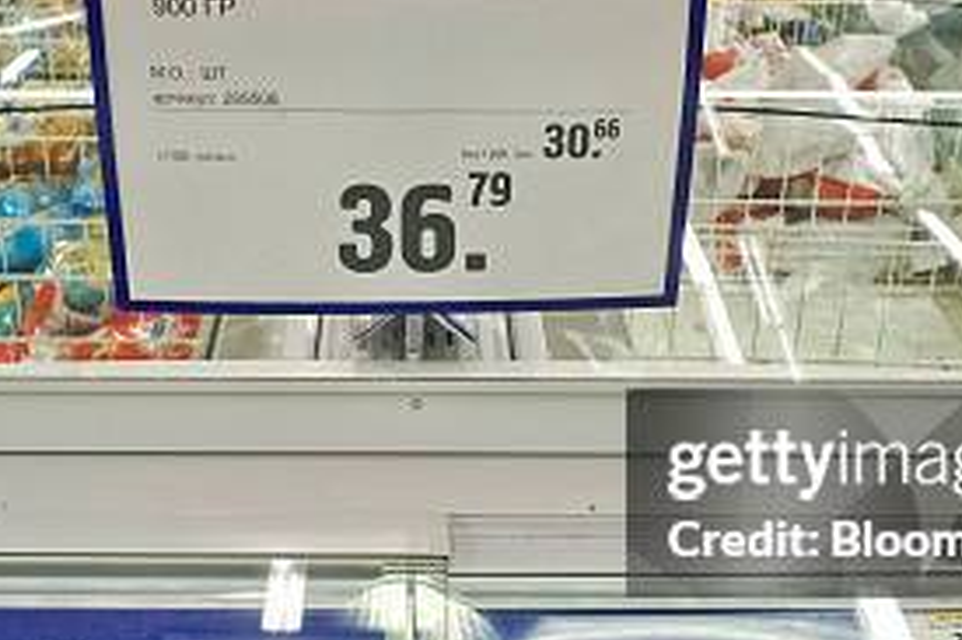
Let me know the depth of the white price tag at [393, 68].
A. 63.4 centimeters
B. 28.1 centimeters
C. 42.2 centimeters
D. 95.3 centimeters
Answer:
D
what depth is the point at [820, 229] at
A. 150.6 centimeters
B. 60.9 centimeters
C. 95.7 centimeters
Answer:
A
Tell me the distance from the viewpoint to the point at [540, 449].
A. 102.6 centimeters
B. 49.3 centimeters
Answer:
A
What is the depth value of the point at [890, 505]?
A. 46.4 centimeters
B. 101.6 centimeters
Answer:
B
Depth reading at the point at [250, 624]?
A. 106.0 centimeters
B. 174.4 centimeters
Answer:
A
How far is it from the white price tag at [393, 68] over to the point at [890, 505]?
A. 22.6 centimeters
B. 39.7 centimeters
Answer:
B
